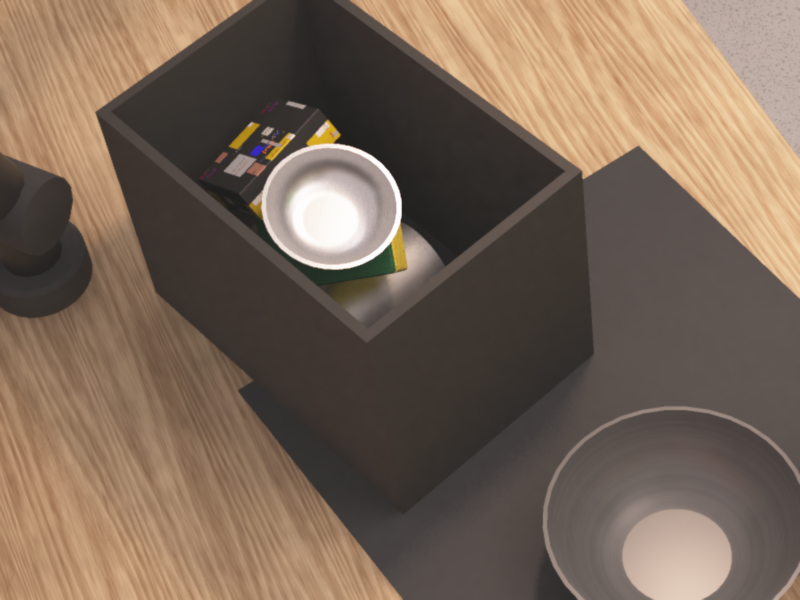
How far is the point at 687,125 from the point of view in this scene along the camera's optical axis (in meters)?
1.776

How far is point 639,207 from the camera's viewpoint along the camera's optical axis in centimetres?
172.8

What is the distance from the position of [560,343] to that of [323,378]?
0.191m

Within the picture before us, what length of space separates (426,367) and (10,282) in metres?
0.408

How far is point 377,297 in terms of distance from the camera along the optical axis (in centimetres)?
161.8

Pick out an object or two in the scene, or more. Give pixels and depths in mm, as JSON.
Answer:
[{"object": "bowl", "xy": [331, 206], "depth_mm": 1562}]

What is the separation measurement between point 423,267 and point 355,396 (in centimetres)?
17.1

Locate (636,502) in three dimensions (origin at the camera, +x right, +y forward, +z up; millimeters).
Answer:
(172, 1556, -148)

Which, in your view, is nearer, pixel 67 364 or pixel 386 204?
pixel 386 204

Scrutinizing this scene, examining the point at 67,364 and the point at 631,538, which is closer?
the point at 631,538

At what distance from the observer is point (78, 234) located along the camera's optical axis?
1.735 metres

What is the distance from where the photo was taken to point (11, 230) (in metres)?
1.642

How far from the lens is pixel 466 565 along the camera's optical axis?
1548 millimetres

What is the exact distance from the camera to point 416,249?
1.630m

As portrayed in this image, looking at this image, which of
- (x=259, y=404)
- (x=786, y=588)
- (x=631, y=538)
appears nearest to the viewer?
(x=786, y=588)

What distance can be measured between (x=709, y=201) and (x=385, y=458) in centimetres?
38.0

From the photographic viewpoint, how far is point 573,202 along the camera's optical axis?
1489 millimetres

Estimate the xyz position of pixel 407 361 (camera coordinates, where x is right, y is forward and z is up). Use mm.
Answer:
(5, 1455, -42)
